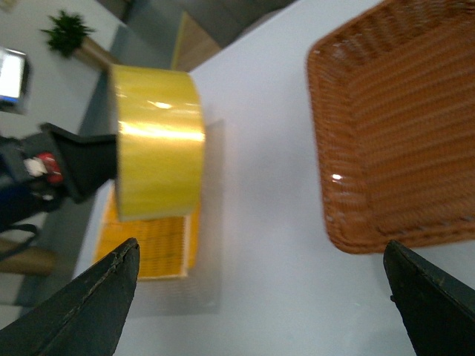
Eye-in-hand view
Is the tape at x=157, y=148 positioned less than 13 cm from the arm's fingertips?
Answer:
yes
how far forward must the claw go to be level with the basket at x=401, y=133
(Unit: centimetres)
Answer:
I'd say 27.8 cm.
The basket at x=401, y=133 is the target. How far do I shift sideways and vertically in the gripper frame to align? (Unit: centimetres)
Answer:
Shift 19.9 cm to the right and 6.5 cm down.
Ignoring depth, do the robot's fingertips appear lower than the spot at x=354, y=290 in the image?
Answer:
No.
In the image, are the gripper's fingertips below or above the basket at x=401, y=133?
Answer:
The gripper's fingertips appear below the basket at x=401, y=133 in the image.
